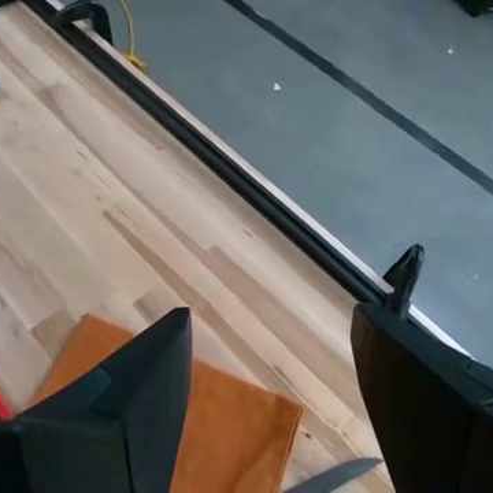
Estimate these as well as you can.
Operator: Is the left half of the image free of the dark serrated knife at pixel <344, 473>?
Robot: yes
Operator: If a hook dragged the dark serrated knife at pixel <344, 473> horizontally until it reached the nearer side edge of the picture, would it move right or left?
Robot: right
